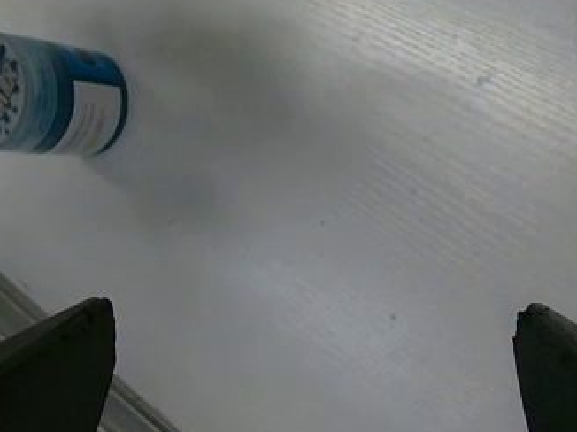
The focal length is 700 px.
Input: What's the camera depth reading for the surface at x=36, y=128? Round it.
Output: 15 in
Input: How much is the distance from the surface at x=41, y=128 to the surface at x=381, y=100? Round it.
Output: 7 in
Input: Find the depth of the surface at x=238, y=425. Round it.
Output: 15 in
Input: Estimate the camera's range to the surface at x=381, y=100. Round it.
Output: 13 in
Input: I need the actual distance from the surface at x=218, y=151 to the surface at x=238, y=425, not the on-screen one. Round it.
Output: 6 in
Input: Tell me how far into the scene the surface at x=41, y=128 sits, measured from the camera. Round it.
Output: 15 in
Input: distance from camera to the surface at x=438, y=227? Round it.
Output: 13 in
